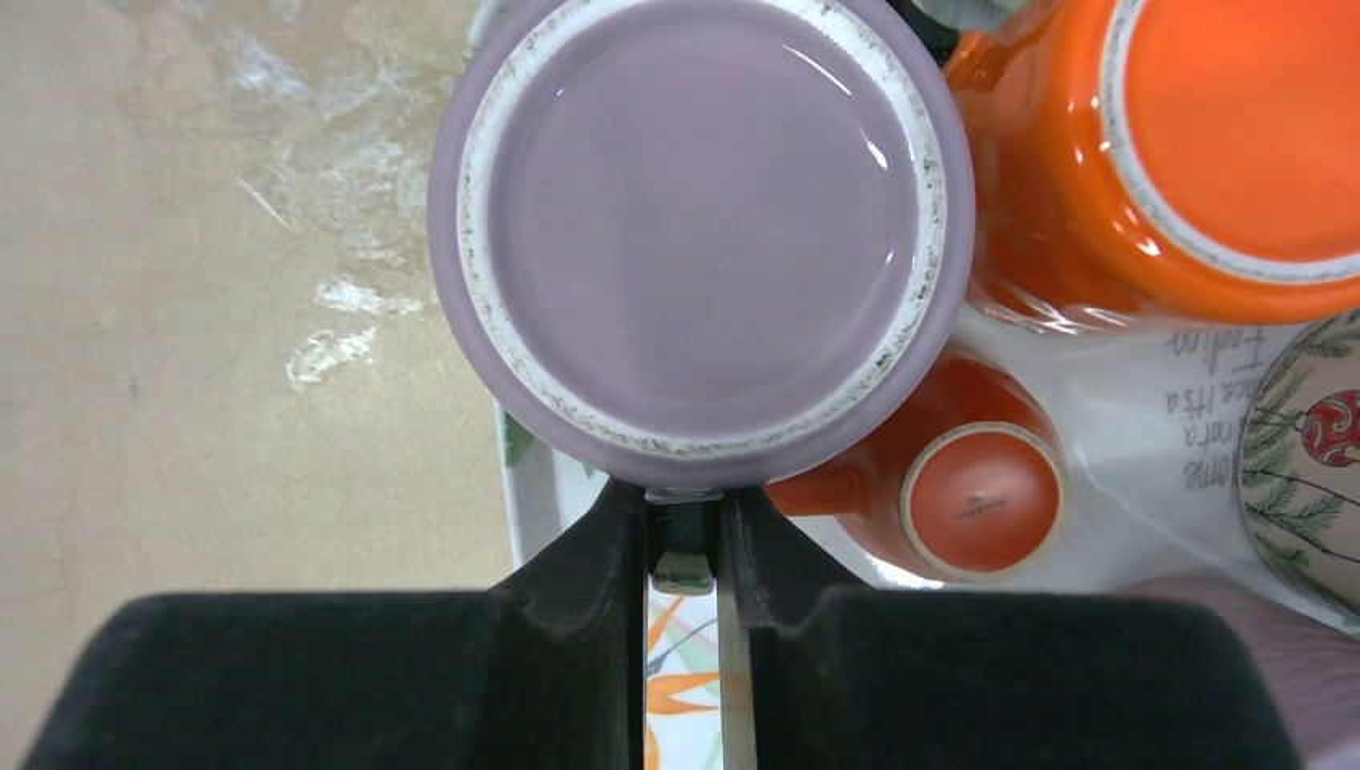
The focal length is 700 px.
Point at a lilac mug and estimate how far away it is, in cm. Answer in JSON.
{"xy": [701, 177], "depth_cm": 10.2}
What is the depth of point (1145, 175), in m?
0.117
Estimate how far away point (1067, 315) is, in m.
0.163
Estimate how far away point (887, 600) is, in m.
0.035
